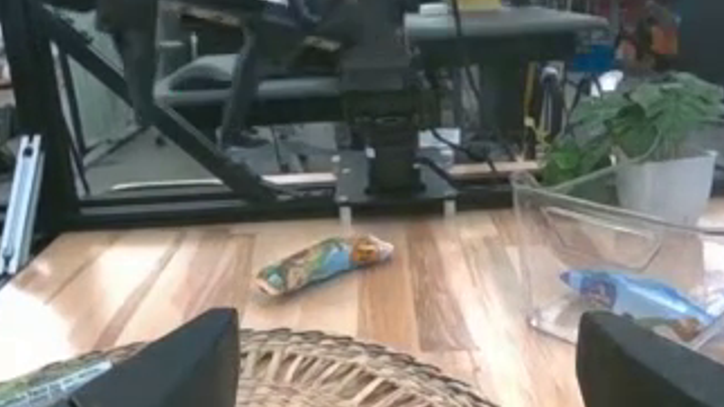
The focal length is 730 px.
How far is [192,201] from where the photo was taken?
0.803 metres

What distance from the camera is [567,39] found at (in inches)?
49.19

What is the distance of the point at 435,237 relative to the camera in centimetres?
70.0

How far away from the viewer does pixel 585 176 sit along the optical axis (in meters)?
0.681

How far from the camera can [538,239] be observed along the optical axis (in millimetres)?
556

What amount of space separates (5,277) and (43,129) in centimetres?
15.9

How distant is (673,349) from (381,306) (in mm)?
477

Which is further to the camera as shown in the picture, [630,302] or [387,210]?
[387,210]

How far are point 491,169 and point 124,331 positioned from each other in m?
0.454

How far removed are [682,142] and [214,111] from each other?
0.777m

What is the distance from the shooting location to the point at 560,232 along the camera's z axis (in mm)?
548

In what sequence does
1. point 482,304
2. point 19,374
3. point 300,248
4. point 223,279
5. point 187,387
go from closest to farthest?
point 187,387, point 19,374, point 482,304, point 223,279, point 300,248

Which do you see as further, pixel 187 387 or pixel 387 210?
pixel 387 210

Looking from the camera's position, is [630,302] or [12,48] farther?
[12,48]

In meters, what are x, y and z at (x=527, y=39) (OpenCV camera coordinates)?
(0.278, -0.277, 1.247)

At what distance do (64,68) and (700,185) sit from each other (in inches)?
24.39

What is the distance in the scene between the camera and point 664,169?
0.652 meters

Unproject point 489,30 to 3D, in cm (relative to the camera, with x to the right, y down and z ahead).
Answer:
(21.4, -29.3, 125.0)

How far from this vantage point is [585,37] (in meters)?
1.255

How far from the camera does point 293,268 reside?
596 millimetres

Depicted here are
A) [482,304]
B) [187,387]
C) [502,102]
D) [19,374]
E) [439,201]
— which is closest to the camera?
[187,387]

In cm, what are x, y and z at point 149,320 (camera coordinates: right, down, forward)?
(-16.3, 8.9, 55.6)

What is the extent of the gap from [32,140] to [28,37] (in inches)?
3.99
